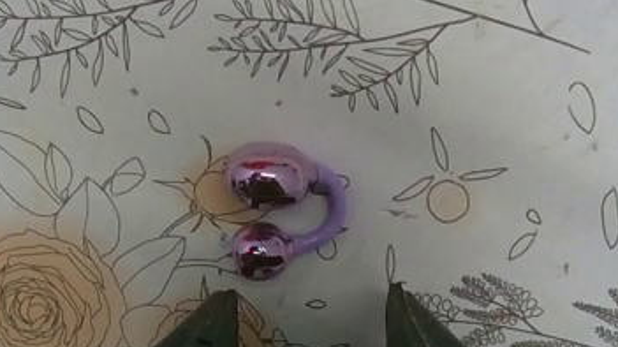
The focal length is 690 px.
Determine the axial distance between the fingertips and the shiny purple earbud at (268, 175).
1.8 cm
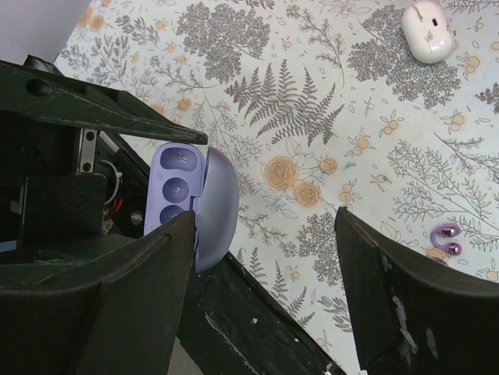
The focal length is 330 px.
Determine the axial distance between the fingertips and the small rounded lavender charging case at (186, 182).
2.5 cm
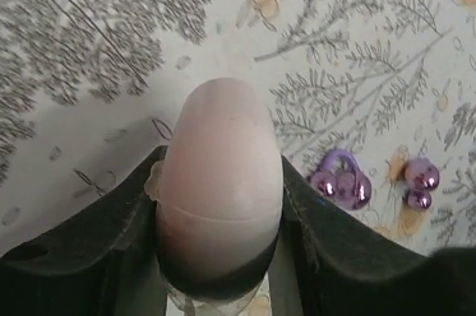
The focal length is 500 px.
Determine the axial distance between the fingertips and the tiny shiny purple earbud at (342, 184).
3.1 cm
